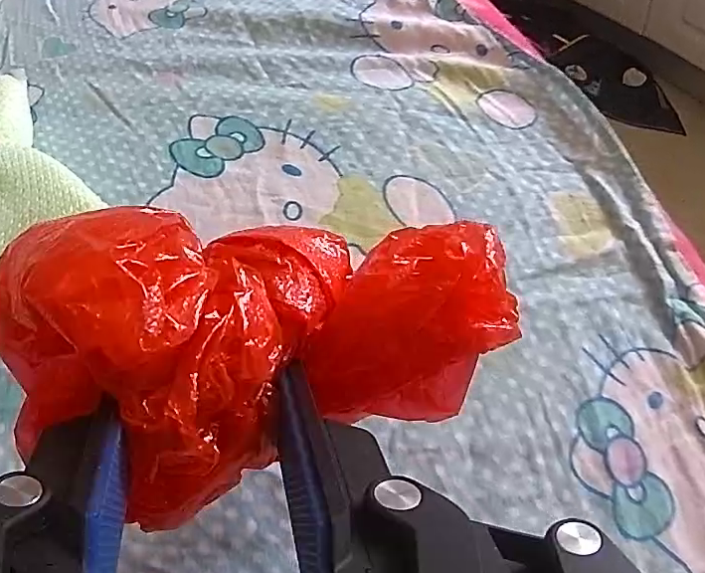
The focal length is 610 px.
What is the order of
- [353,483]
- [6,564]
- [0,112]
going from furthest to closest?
[0,112], [353,483], [6,564]

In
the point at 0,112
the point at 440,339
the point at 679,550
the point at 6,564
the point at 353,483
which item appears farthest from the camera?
the point at 0,112

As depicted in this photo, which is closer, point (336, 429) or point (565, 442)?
point (336, 429)

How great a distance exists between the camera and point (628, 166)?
255mm

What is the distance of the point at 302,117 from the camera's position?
267mm

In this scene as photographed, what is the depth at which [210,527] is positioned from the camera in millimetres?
160

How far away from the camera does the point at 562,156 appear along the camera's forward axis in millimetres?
266

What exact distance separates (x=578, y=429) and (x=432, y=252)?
0.10 meters

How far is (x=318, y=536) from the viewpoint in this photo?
0.08 m

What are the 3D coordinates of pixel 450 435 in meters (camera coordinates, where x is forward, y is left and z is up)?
(0.184, -0.032, -0.046)

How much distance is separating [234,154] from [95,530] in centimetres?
20.3

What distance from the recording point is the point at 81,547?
68mm

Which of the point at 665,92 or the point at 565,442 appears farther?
the point at 665,92

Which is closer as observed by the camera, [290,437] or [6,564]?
[6,564]

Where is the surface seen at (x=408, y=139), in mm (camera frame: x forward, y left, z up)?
(264, -26, 63)

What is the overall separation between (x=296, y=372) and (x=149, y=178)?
16.3 centimetres

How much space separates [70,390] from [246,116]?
0.20 m

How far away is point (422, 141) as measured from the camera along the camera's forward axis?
0.26m

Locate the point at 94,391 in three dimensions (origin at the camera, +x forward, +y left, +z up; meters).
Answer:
(0.092, 0.041, -0.018)

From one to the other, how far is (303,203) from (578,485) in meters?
0.15

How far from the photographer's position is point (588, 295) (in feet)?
0.71

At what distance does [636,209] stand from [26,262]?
236 mm

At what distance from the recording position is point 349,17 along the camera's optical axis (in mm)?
316
